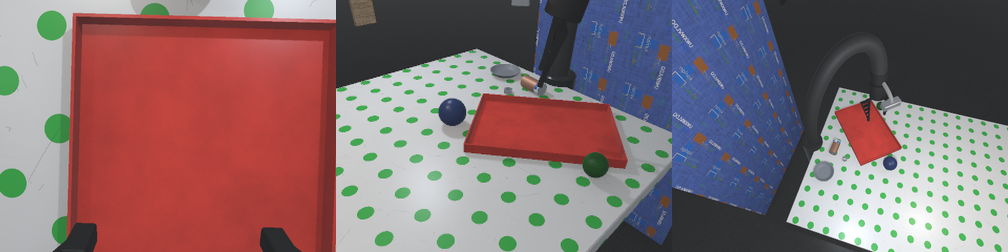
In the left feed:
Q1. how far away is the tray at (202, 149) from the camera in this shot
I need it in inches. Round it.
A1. About 10 inches.

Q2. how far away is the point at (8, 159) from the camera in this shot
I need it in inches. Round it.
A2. About 10 inches.

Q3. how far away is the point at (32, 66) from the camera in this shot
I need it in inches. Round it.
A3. About 10 inches.

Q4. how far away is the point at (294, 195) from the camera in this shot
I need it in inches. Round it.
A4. About 10 inches.

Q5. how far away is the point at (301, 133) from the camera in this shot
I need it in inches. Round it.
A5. About 10 inches.

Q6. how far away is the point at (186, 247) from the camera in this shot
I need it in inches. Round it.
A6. About 10 inches.

